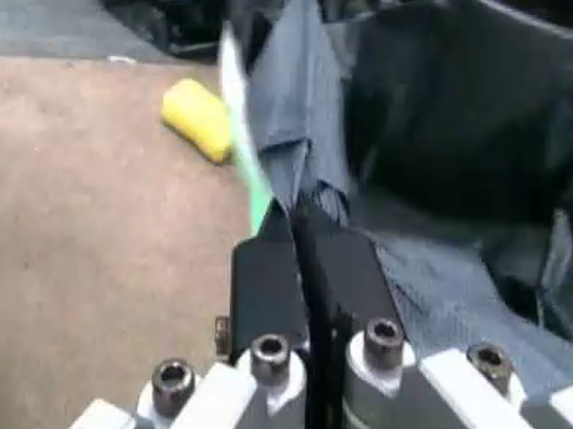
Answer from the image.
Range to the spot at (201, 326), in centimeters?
53.0 cm
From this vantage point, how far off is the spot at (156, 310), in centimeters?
52.6 cm
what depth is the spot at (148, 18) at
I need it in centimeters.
80.3 cm
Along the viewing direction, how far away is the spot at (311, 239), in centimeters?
11.8 cm
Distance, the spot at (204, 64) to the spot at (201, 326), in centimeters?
41.6 cm
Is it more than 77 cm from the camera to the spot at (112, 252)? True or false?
false
